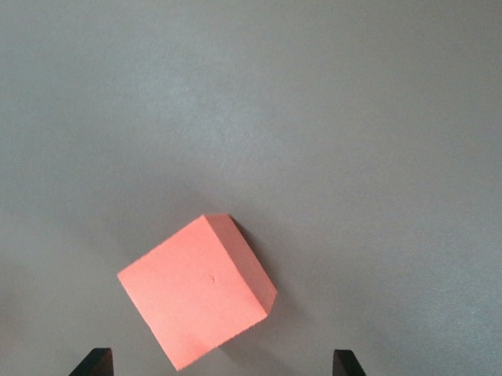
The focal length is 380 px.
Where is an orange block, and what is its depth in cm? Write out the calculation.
Position in the image: (200, 288)
Edge pixels: (169, 239), (230, 337)
Apparent size = √((230 - 169)² + (337 - 239)²) = 115 px
Actual size ≈ 6.0 cm
Depth = focal length × actual size / apparent size = 380 × 6.0 / 115 = 19.8 cm
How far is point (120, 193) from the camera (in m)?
0.264
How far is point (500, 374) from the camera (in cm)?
22.9
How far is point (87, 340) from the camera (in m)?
0.277
